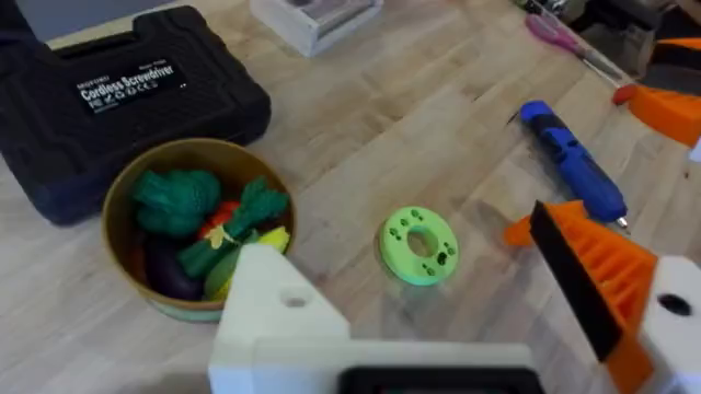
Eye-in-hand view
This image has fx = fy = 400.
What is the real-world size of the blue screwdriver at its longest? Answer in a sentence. The estimated length of the blue screwdriver is 0.221 metres.
